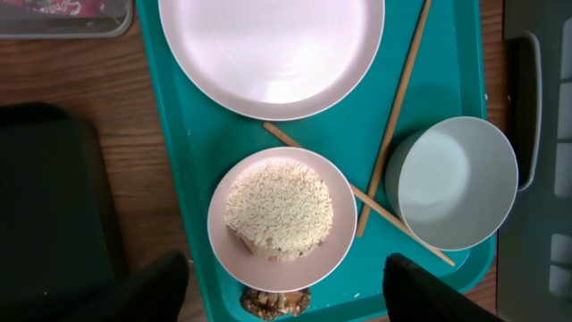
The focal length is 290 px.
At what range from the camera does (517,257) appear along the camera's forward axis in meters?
0.304

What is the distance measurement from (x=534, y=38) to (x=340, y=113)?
194mm

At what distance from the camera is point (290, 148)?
0.230 meters

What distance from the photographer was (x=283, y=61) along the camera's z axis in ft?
0.844

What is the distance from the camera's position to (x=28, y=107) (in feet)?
0.671

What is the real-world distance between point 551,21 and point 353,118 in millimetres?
192

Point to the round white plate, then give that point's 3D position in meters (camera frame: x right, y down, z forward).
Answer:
(267,45), at (-0.017, -0.102, 0.254)

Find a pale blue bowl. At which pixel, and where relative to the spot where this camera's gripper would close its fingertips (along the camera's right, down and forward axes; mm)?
(456,182), offset (176, -12, 204)

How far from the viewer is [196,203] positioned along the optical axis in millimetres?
261

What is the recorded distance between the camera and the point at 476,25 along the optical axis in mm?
272

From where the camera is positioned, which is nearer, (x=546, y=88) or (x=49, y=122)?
(x=49, y=122)

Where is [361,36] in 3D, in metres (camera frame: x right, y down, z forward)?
(0.067, -0.112, 0.259)

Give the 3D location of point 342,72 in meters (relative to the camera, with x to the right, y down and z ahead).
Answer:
(0.050, -0.080, 0.262)

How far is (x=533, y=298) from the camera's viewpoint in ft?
0.961

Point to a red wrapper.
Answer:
(62, 9)

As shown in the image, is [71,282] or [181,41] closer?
[181,41]

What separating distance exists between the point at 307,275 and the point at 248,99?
159mm

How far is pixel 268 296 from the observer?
0.867 feet

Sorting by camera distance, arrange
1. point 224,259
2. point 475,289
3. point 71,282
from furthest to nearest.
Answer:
point 475,289 → point 71,282 → point 224,259

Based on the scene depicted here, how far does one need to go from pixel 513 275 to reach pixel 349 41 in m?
0.303
